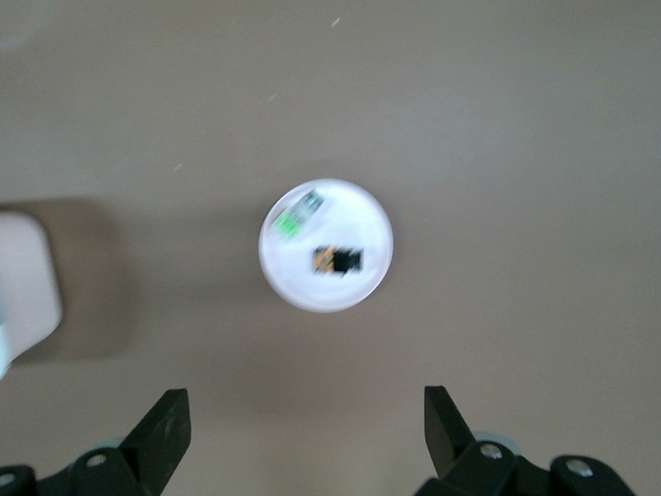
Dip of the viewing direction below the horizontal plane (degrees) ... 79 degrees
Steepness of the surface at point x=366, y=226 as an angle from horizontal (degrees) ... 5 degrees
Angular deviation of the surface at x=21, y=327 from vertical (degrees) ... 11 degrees
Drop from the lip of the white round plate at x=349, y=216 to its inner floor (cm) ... 1.4 cm
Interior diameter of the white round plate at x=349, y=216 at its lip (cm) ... 17.5 cm
